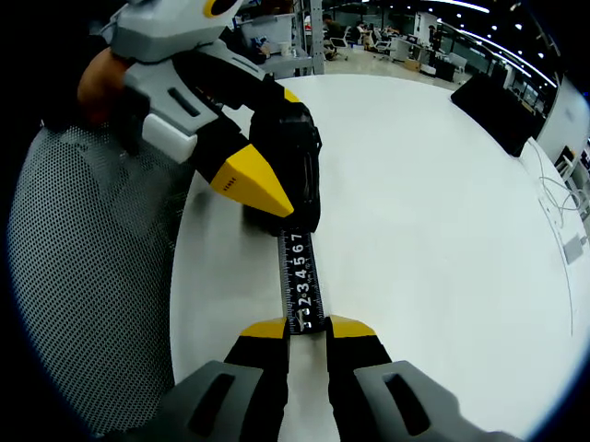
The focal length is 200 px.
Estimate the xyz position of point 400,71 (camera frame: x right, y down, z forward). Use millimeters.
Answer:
(1868, -2960, 2492)

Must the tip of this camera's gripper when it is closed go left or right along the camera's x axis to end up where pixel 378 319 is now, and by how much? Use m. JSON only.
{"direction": "right", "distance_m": 0.050}

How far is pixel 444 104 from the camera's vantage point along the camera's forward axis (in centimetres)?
29.7

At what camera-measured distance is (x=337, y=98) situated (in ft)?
0.942

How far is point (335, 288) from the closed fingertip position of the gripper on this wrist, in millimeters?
28

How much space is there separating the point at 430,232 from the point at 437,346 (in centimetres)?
9.9

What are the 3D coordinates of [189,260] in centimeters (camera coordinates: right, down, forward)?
(-10.2, 3.0, 15.5)

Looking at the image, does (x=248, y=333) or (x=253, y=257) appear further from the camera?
(x=253, y=257)

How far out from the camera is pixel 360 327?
3.40 inches

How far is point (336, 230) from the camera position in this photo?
159 millimetres

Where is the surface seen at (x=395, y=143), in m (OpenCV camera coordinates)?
(0.118, -0.106, 0.213)

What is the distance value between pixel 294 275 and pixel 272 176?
0.218 ft

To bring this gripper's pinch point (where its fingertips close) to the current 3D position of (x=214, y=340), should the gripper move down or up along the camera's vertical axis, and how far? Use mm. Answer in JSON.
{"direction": "down", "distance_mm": 24}

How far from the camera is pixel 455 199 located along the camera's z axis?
165mm

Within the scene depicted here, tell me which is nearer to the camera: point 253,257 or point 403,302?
point 403,302

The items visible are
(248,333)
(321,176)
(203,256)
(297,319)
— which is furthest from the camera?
(321,176)

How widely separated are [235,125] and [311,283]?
10.7 centimetres

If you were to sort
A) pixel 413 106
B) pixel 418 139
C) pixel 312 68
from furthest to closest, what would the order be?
pixel 312 68
pixel 413 106
pixel 418 139

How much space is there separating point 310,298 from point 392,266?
0.226 feet

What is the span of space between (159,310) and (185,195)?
0.455 ft

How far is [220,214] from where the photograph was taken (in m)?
0.178

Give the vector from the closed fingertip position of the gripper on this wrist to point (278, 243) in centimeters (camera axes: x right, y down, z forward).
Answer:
(-2.2, -4.9, 2.4)

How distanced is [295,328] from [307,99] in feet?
1.104

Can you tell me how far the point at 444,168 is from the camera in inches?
7.41

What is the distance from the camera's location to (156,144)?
0.238 ft

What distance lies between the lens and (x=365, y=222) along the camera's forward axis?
16.0 cm

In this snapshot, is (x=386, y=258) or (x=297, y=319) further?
(x=386, y=258)
